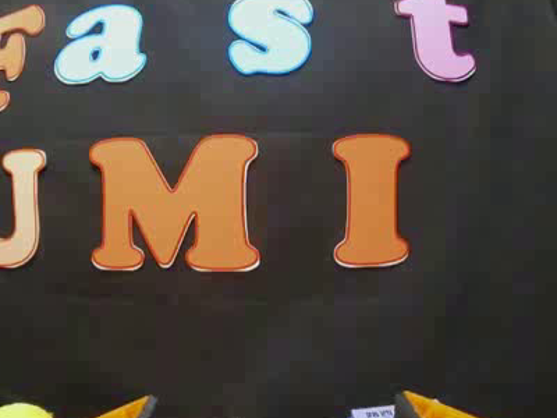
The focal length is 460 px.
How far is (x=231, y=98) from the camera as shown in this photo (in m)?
0.927

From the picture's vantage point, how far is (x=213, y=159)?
91.8cm

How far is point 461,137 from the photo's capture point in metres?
0.918

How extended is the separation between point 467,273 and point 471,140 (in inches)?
12.97

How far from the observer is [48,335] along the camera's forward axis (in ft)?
2.982

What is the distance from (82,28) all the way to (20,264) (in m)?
0.649

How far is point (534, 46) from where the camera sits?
3.020ft

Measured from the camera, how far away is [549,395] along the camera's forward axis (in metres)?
0.881

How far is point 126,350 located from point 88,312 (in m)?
0.124

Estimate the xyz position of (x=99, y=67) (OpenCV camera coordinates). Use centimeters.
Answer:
(-40.5, -36.8, 93.4)

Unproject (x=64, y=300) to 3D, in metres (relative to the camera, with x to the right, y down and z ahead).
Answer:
(-0.471, 0.230, 0.912)

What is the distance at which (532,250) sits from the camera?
0.897 m

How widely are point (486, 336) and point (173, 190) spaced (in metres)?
0.765

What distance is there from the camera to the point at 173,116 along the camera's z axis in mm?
925

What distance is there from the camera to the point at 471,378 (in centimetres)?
89.2

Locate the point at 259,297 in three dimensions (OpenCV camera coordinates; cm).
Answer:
(-3.8, 20.6, 90.9)

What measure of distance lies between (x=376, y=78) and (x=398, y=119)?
11.2cm

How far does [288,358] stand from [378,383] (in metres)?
0.205
